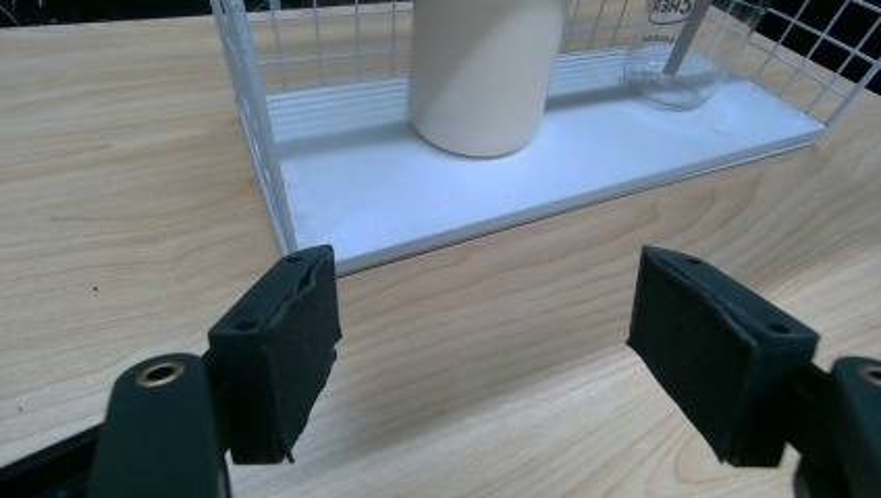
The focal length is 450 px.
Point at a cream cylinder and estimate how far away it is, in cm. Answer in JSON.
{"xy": [485, 48], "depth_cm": 22.0}
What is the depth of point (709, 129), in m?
0.318
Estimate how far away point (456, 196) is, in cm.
24.7
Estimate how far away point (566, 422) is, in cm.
18.6
